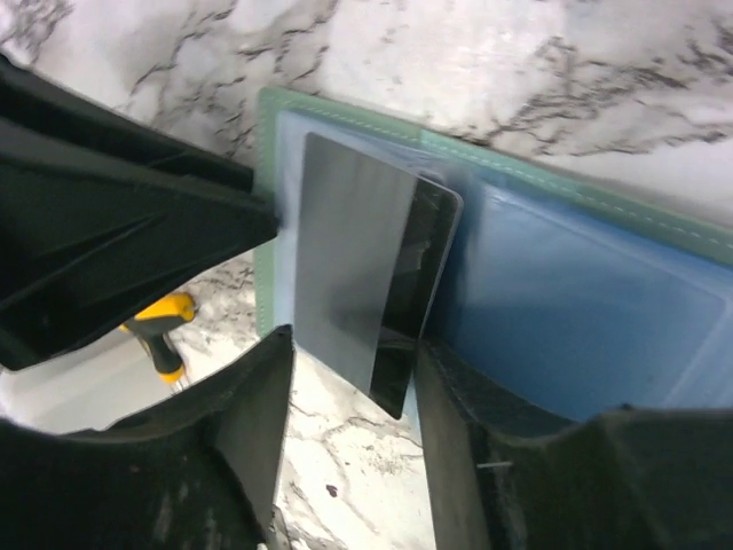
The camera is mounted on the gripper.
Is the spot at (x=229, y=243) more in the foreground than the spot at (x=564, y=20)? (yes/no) No.
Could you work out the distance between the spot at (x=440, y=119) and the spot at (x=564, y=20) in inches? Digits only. 1.4
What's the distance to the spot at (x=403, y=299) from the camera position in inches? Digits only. 5.2
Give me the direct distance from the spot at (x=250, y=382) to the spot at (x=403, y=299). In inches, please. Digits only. 2.1
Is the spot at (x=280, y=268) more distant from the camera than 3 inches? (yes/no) Yes.
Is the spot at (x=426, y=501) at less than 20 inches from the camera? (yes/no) Yes.
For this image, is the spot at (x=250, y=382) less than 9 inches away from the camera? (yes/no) Yes.
